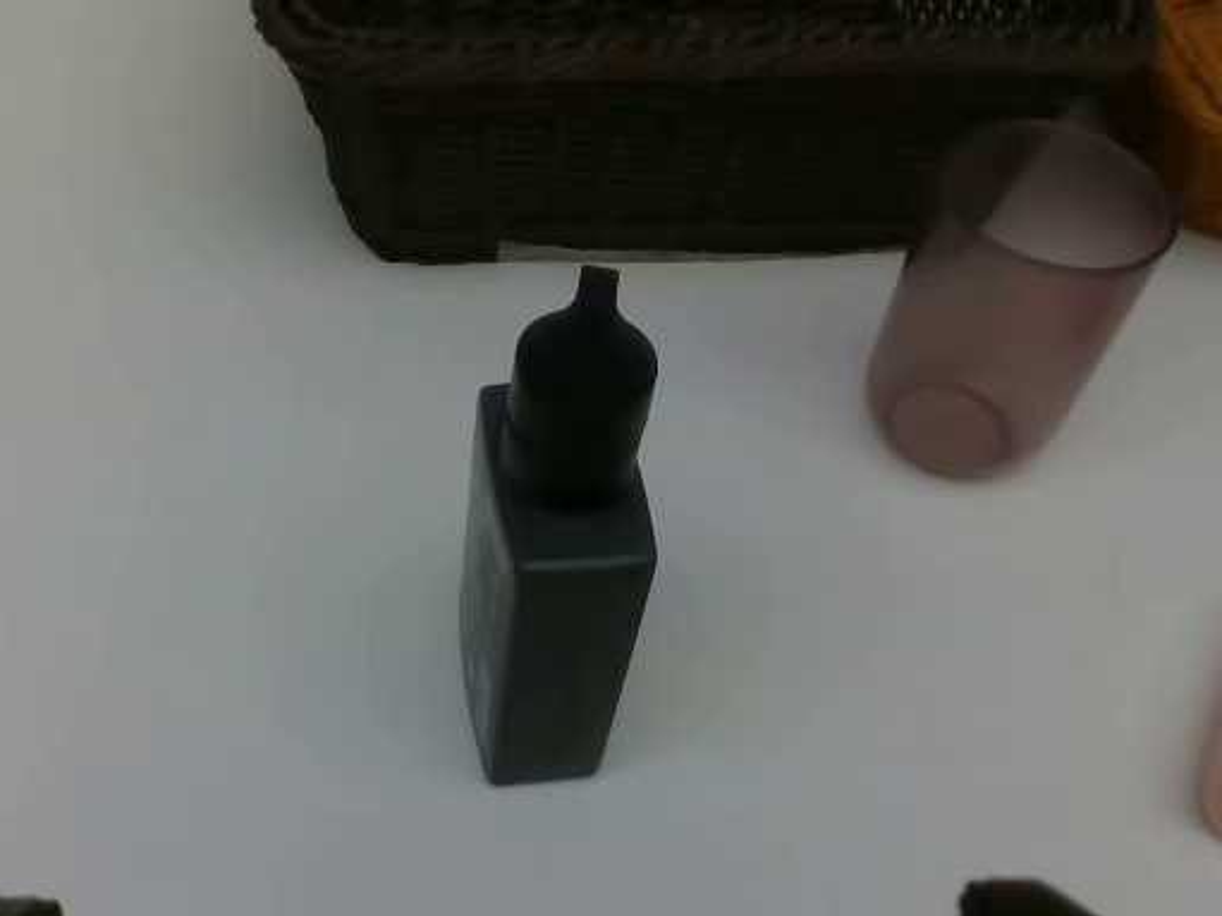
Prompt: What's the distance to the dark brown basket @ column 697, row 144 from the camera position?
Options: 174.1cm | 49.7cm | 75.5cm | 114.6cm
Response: 49.7cm

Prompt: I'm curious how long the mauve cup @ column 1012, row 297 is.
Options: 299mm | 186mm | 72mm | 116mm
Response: 116mm

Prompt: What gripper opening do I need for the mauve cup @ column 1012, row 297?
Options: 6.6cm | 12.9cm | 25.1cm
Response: 6.6cm

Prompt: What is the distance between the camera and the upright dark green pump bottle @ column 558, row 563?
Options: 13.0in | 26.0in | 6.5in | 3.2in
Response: 13.0in

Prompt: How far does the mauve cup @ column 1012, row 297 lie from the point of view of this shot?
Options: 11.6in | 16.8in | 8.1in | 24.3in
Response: 16.8in

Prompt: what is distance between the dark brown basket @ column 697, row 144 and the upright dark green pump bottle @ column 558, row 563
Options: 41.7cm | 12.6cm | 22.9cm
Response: 22.9cm

